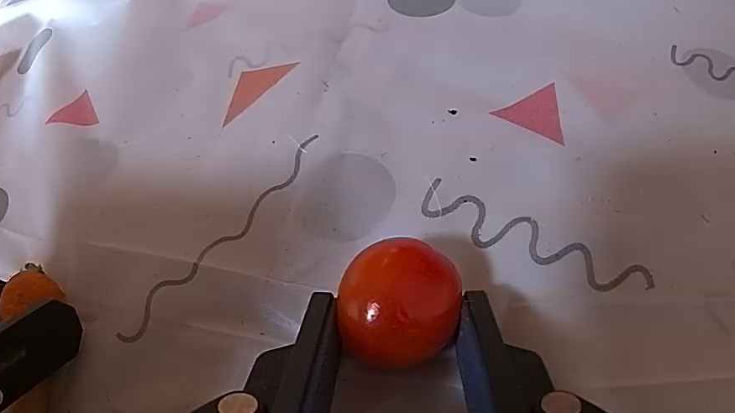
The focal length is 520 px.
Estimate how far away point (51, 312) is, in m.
0.112
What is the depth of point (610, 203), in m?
0.139
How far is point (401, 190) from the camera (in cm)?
15.1
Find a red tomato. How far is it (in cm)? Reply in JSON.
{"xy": [401, 301], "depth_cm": 10.7}
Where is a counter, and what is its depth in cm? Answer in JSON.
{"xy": [575, 19], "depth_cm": 19.8}
